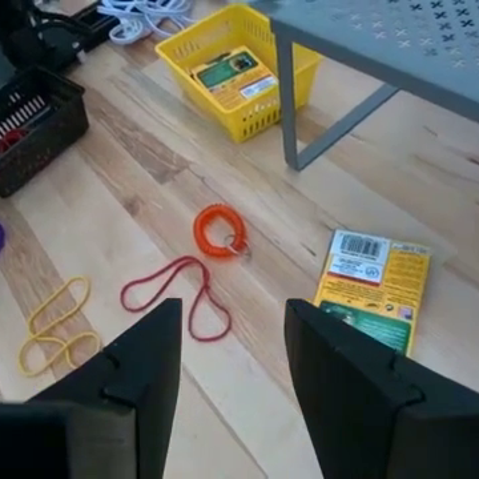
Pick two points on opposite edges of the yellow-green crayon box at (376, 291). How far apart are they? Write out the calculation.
Real size ≈ 7.1 cm
Opposite edges: (320, 280), (421, 301)
Size in pixels = √((421 − 320)² + (301 − 280)²) = 103 px
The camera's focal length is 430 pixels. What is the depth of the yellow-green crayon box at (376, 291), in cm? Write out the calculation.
Depth = focal length × real size ÷ size in pixels = 430 × 7.1 ÷ 103 = 29.6 cm
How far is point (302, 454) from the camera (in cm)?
28.2
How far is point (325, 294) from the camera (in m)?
0.325
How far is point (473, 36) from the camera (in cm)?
23.4
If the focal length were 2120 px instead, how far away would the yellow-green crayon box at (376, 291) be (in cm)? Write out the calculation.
Depth = focal length × real size ÷ size in pixels = 2120 × 7.1 ÷ 103 = 146.1 cm
